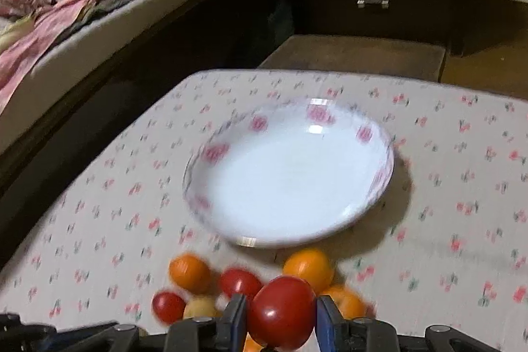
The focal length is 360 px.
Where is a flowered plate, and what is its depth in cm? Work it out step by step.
Position in the image: (288, 173)
Edges: (183, 194), (392, 153)
Apparent span = sqrt((392 - 183)^2 + (194 - 153)^2) = 213 px
True span ≈ 18.1 cm
Distance from the camera = focal length * true span / apparent span = 360 * 18.1 / 213 = 30.6 cm
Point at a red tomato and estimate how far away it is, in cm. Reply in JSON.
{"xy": [169, 305], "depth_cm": 24.6}
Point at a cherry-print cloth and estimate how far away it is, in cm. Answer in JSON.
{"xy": [491, 234], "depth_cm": 24.8}
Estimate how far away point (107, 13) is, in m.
0.461
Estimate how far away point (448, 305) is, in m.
0.223
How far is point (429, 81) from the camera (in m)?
0.418
